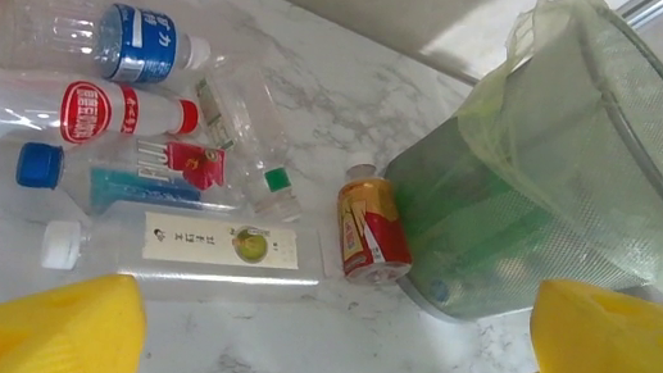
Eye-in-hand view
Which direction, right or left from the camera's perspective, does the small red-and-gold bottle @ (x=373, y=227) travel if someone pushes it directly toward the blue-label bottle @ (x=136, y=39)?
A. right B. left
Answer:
B
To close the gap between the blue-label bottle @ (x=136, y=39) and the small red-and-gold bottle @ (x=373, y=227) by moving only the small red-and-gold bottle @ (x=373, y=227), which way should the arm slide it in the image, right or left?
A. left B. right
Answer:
A
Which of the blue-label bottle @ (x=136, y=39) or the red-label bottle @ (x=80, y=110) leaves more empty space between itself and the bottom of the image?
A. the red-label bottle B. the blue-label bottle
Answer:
B
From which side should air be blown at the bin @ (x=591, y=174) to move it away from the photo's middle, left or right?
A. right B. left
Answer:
B
